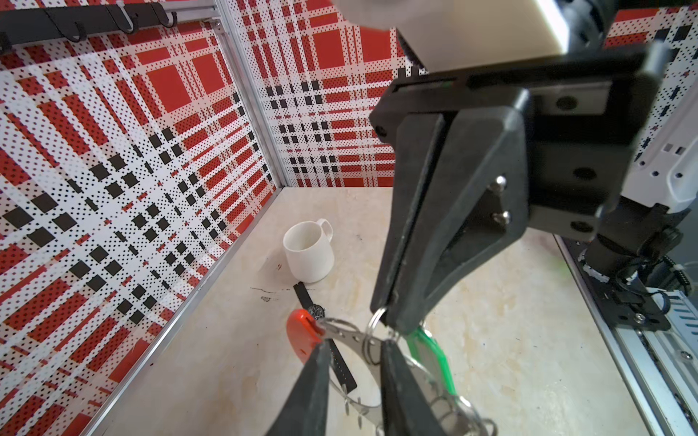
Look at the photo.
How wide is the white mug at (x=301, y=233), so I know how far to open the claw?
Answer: approximately 8.8 centimetres
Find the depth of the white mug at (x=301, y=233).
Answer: approximately 50.9 centimetres
